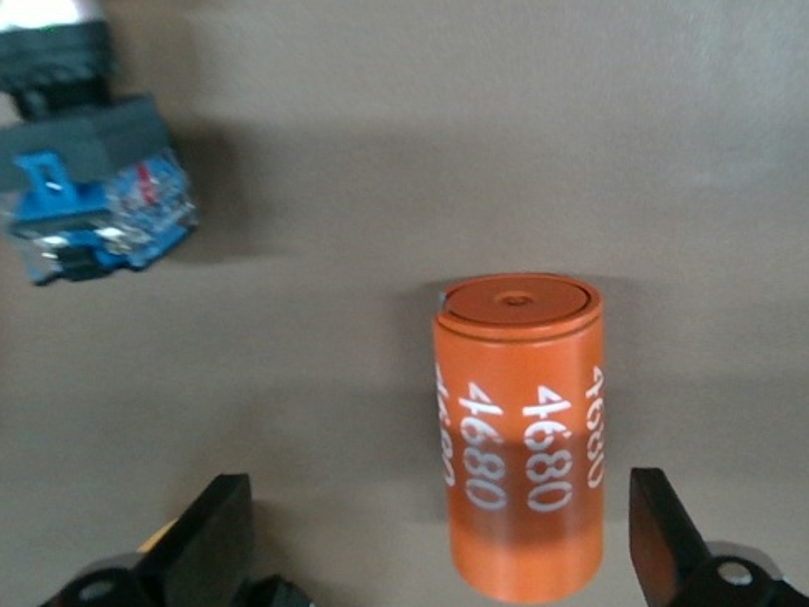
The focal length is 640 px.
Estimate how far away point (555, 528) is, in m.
0.163
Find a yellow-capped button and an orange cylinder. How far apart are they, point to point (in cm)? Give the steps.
Yellow-capped button: pixel (58, 105), depth: about 15.2 cm
Orange cylinder: pixel (521, 450), depth: about 15.6 cm
Difference in the image plane: about 13.9 cm
Depth difference = 15.6 - 15.2 = 0.4 cm
Straight-line distance = sqrt(difference in the image plane^2 + depth difference^2) = sqrt(13.9^2 + 0.4^2) = 13.9 cm
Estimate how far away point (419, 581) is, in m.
0.219
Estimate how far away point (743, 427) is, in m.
0.205
